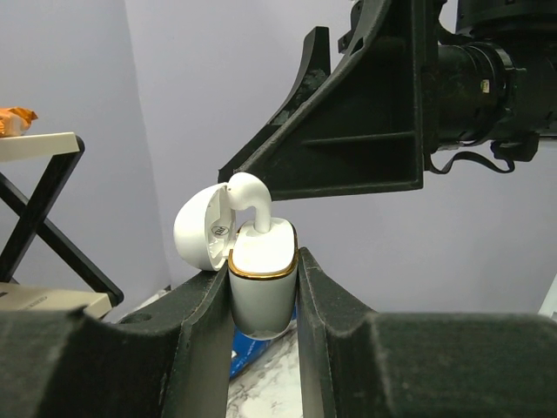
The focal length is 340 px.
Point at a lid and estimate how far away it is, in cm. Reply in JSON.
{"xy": [204, 224], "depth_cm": 10.2}
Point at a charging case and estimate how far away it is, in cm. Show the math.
Location: (262, 259)
Opposite edges: (198, 193), (293, 312)
Span in pixels = sqrt((293 - 198)^2 + (312 - 193)^2) = 152 px
Actual span ≈ 5.0 cm
Depth = focal length * actual span / span in pixels = 340 * 5.0 / 152 = 11.2 cm
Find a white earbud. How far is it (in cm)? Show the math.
Location: (246, 191)
Opposite edges: (230, 180), (270, 216)
Span in pixels = sqrt((270 - 230)^2 + (216 - 180)^2) = 54 px
Actual span ≈ 2.0 cm
Depth = focal length * actual span / span in pixels = 340 * 2.0 / 54 = 12.6 cm
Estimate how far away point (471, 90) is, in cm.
18.1
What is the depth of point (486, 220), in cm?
61.9
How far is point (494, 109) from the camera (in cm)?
19.2
